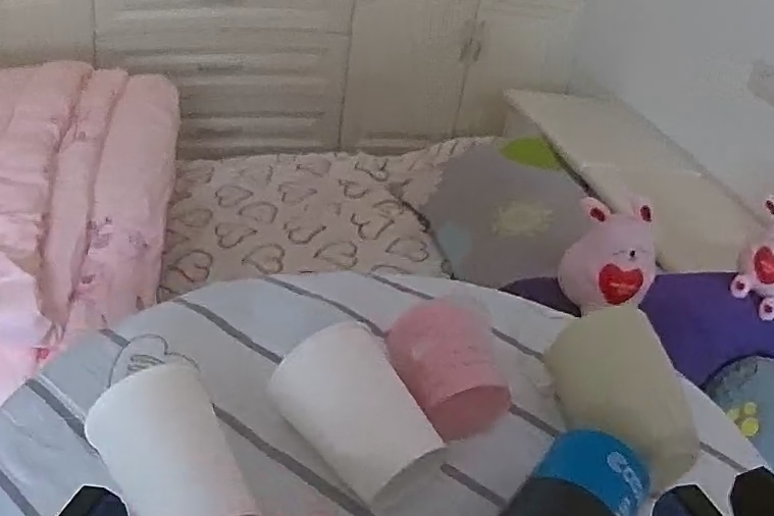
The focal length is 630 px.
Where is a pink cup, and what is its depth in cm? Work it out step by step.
Pixel: (442, 350)
Endpoints: (428, 302), (468, 436)
Size in pixels = sqrt((468 - 428)^2 + (436 - 302)^2) = 140 px
Actual size: about 8.5 cm
Depth = focal length * actual size / size in pixels = 630 * 8.5 / 140 = 38.2 cm
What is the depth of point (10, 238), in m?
0.763
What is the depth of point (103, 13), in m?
1.577
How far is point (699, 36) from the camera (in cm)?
139.1
